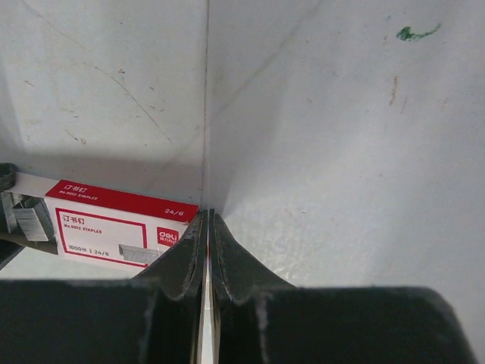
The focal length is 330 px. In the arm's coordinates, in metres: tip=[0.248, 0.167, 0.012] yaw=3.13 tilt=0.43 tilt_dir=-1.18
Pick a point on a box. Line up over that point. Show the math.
Box: pixel (107, 227)
Where the gripper would land: (208, 214)
Gap right in the picture ~ -0.043 m
Gap up in the picture ~ -0.001 m
Picture right, in the arm's axes = (cos(yaw), sin(yaw)) = (cos(3.13), sin(3.13)) = (-1.000, 0.012)
Picture up, in the arm's axes = (-sin(yaw), cos(yaw)) = (-0.012, -1.000)
Move = gap right * picture right + gap up * picture up = -0.043 * (-1.000, 0.012) + (-0.001) * (-0.012, -1.000) = (0.043, 0.000) m
Target = tip + move = (0.248, 0.167) + (0.043, 0.000) = (0.291, 0.167) m
Distance to move = sqrt(0.043**2 + 0.000**2) = 0.043 m
Lined up before the move (within 0.02 m)? 0.043 >= 0.02, so no
